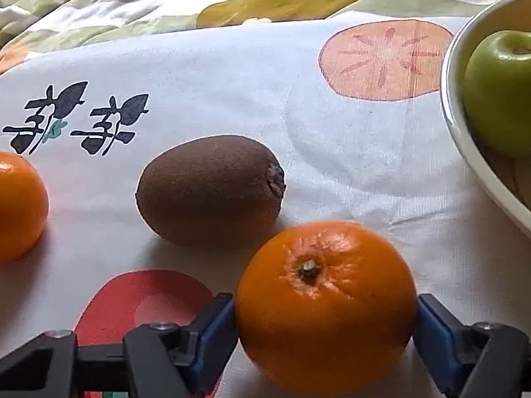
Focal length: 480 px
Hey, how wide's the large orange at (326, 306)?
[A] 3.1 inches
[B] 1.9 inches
[B]
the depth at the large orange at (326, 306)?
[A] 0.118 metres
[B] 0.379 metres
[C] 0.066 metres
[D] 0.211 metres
[A]
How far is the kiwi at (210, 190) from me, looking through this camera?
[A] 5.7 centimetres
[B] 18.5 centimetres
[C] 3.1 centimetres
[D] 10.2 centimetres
[B]
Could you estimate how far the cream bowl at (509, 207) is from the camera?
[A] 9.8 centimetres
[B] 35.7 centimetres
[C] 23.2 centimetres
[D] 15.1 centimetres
[D]
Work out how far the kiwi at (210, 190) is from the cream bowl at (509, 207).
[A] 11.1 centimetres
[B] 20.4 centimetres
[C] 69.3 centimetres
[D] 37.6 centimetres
[A]
